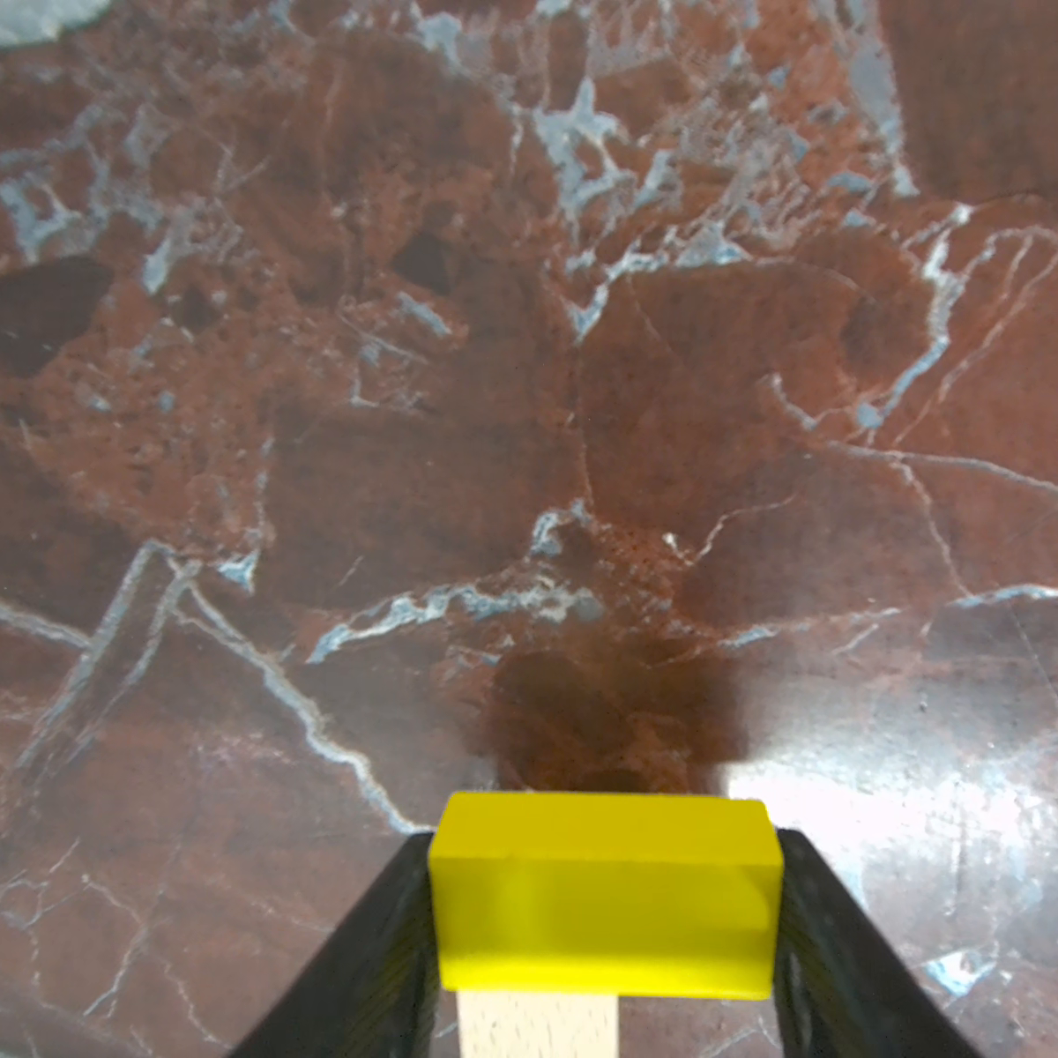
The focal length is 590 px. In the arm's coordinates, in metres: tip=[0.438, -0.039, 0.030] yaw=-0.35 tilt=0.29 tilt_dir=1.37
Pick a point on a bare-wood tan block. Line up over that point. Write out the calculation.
Bare-wood tan block: at (539, 1024)
Going straight down, the gripper lands at: (607, 862)
Gap right in the picture ~ -0.013 m
Gap up in the picture ~ -0.035 m
Picture right, in the arm's axes = (cos(yaw), sin(yaw)) = (cos(-0.35), sin(-0.35)) = (0.939, -0.343)
Picture up, in the arm's axes = (-sin(yaw), cos(yaw)) = (0.343, 0.939)
Move = gap right * picture right + gap up * picture up = -0.013 * (0.939, -0.343) + (-0.035) * (0.343, 0.939) = (-0.024, -0.028) m
Goal = tip + move = (0.438, -0.039) + (-0.024, -0.028) = (0.414, -0.067) m
Distance to move = sqrt((-0.024)**2 + (-0.028)**2) = 0.037 m
Lined up before the move (within 0.02 m)? 0.037 >= 0.02, so no
